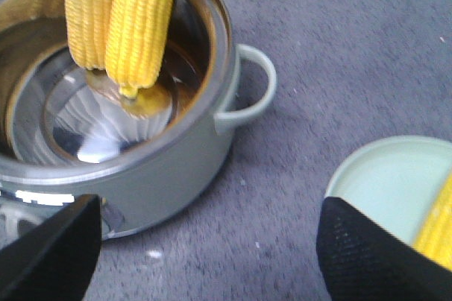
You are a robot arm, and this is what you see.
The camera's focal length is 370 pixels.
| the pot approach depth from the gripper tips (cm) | 12 |
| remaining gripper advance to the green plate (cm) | 21 |
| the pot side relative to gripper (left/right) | left |
